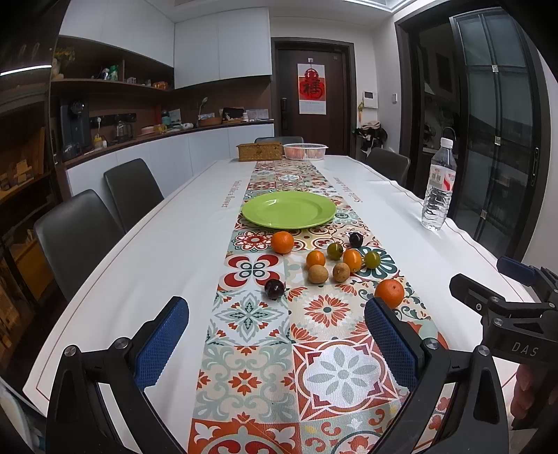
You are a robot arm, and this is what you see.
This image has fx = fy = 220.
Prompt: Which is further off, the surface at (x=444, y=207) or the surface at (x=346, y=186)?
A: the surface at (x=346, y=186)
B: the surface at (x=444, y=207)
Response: A

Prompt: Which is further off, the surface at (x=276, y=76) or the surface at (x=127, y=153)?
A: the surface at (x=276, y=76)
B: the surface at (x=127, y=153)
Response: A

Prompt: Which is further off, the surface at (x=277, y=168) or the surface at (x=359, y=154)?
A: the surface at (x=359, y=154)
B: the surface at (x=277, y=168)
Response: A

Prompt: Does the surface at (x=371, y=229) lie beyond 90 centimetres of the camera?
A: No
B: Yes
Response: A

